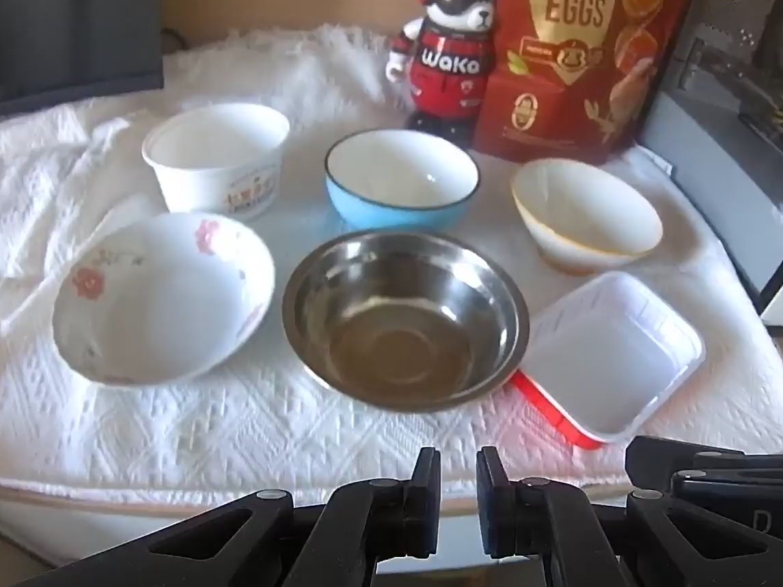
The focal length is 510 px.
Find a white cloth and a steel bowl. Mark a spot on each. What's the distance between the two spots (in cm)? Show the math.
White cloth: pixel (34, 164), depth ~ 39.6 cm
Steel bowl: pixel (406, 321), depth ~ 40.9 cm
Offset across the image ~ 46.2 cm
Depth offset = 40.9 - 39.6 = 1.3 cm
Distance = sqrt(offset across the image**2 + depth offset**2) = sqrt(46.2**2 + 1.3**2) = 46.2 cm
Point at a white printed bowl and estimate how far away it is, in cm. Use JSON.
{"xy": [201, 145], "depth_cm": 46.0}
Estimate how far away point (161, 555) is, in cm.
6.4
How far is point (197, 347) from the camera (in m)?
0.352
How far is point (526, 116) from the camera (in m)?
0.563
